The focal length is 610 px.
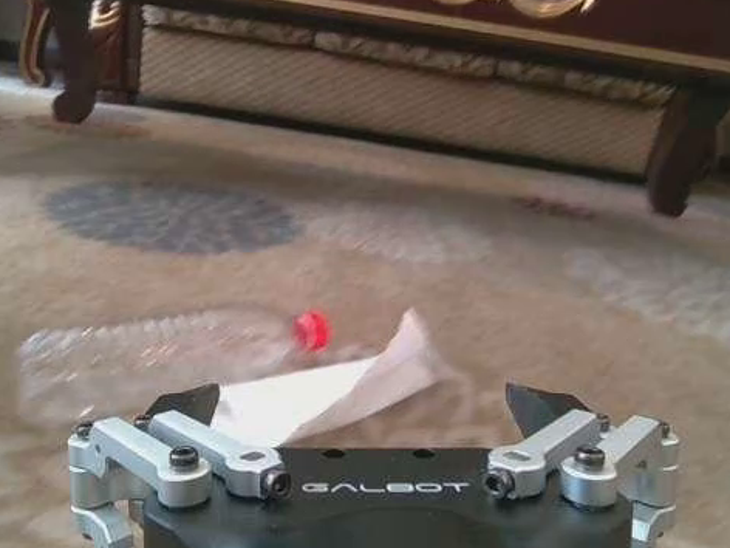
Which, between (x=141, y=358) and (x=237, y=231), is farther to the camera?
(x=237, y=231)

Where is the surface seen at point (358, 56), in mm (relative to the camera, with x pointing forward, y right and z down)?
(1841, -22, -668)

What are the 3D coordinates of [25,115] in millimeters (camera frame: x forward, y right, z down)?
(1459, -850, -398)

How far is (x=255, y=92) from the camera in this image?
1886 millimetres

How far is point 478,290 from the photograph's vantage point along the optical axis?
778mm

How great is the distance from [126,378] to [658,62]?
73.1 cm

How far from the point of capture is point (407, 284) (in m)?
0.753

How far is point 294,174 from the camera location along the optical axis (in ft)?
4.253

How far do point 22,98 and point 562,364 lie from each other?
5.661 ft

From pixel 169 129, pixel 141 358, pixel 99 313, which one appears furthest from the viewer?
pixel 169 129

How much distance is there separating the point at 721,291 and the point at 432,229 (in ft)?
1.487

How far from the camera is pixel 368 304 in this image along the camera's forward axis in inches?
26.43

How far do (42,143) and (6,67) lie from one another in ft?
5.378

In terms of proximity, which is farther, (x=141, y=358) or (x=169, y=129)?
(x=169, y=129)

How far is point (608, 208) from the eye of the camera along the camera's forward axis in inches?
59.53

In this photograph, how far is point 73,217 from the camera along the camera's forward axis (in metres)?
0.785

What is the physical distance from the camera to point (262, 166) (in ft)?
4.315

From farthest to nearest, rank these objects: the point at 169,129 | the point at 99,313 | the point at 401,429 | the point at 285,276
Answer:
1. the point at 169,129
2. the point at 285,276
3. the point at 99,313
4. the point at 401,429

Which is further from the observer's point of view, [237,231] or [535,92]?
[535,92]

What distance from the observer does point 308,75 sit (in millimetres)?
1862

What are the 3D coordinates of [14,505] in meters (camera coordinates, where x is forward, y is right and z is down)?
(0.319, -0.189, 0.125)

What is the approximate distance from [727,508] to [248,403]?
1.115ft

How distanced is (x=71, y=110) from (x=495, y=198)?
1.066 meters
